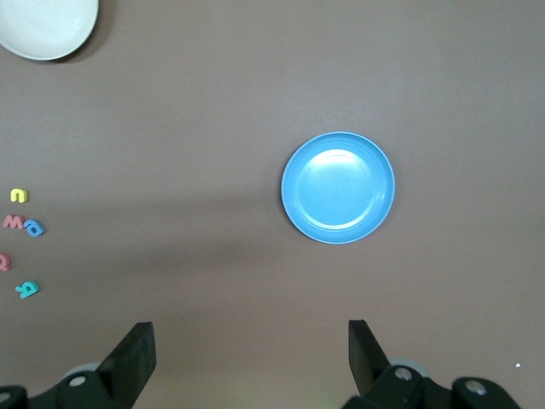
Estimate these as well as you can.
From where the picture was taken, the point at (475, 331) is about 63.6 cm away.
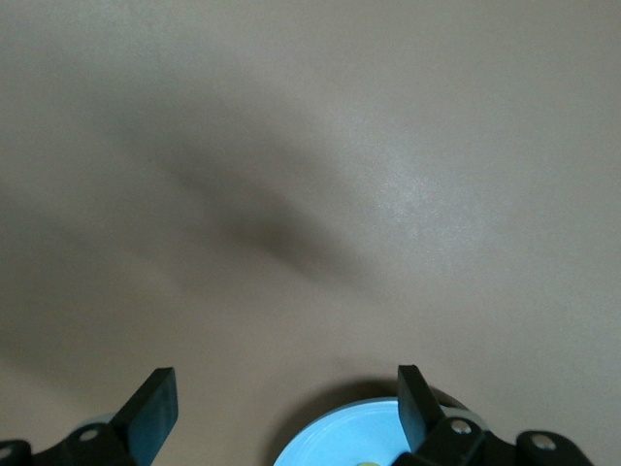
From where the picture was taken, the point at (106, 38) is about 24.7 cm away.
